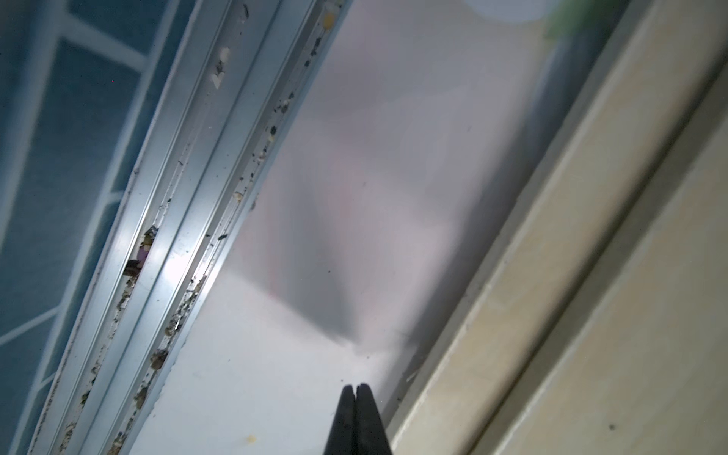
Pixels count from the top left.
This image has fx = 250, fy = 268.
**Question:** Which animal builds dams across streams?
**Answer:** The beaver

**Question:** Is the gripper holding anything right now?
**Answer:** No, nothing

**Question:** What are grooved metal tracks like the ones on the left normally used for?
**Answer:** They usually guide a sliding door or panel as it opens and closes.

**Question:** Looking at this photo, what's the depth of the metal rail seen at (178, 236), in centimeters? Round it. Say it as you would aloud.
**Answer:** twelve centimetres

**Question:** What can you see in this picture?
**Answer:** Dirty metal tracks, blue tiles, a white surface, pale beige boards, dark gripper tips

